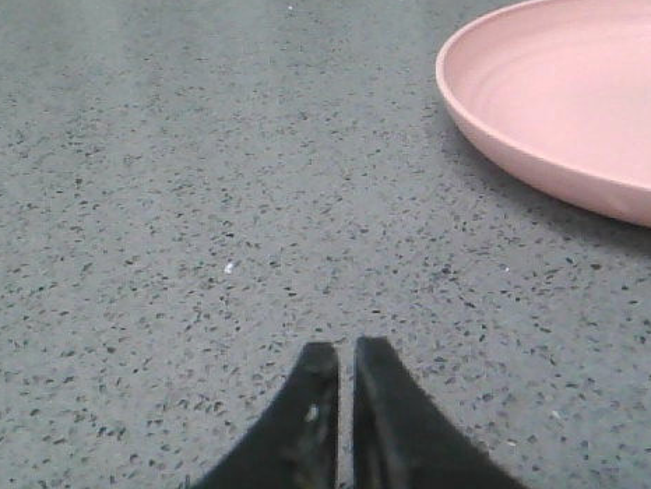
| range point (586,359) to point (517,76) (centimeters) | 17.4 |
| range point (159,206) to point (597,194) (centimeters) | 15.2 |
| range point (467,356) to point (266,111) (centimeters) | 17.8 |
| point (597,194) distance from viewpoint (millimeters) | 206 |
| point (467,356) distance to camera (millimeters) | 184 |
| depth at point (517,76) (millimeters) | 315 |
